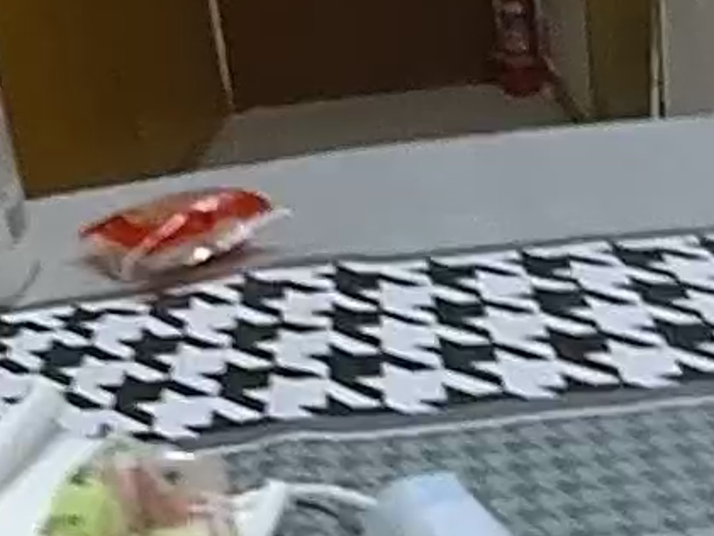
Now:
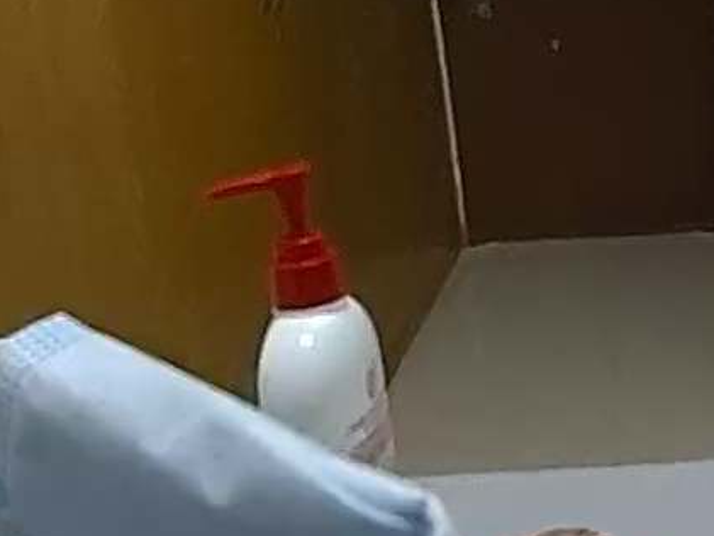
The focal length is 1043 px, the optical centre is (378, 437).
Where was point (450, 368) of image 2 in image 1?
hidden
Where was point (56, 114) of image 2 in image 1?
out of view
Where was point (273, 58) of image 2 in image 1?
out of view
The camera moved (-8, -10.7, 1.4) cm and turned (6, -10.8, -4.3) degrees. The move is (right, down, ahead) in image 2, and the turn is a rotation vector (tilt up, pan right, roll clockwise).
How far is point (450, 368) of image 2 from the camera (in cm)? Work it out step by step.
Same point in image 1: hidden, so can't triangulate
Estimated depth ≈ 284.1 cm
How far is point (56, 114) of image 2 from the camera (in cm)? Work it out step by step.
Same point in image 1: out of view, so can't triangulate
Estimated depth ≈ 143.8 cm
